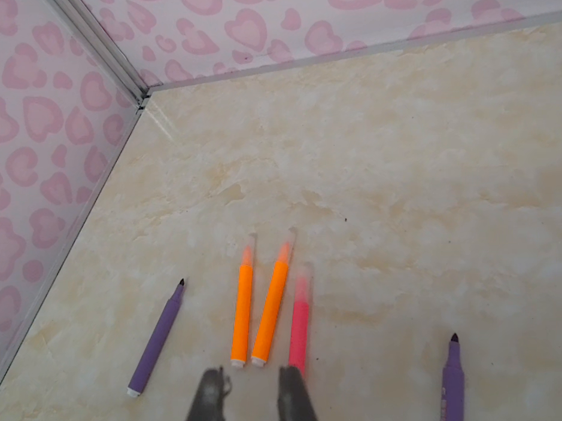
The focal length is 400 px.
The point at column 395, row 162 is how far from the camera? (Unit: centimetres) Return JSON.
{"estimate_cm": 46.3}

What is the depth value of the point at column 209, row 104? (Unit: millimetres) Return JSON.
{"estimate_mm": 658}

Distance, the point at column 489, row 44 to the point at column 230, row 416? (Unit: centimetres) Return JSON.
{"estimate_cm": 48.7}

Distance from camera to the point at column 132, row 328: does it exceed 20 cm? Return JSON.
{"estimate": true}

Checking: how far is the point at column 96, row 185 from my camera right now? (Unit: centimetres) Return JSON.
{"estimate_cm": 73.1}

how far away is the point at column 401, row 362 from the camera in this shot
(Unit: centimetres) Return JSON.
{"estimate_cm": 36.6}

